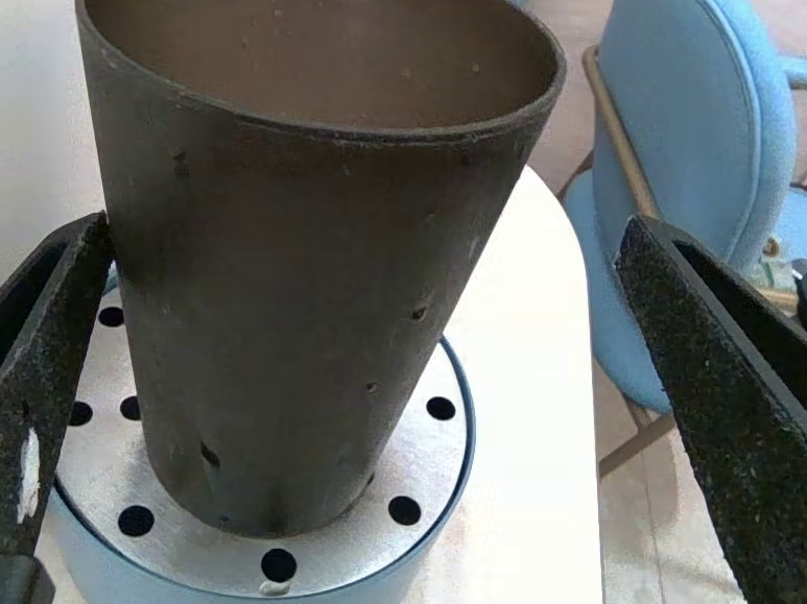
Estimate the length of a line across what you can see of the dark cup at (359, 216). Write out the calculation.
Physical size ≈ 6.2 cm
Endpoints: (115, 255), (511, 193)
Size in the image = sqrt((511 - 115)^2 + (255 - 193)^2) = 401 px
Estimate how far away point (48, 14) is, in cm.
13.9
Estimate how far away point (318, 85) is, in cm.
13.6
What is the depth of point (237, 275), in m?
0.096
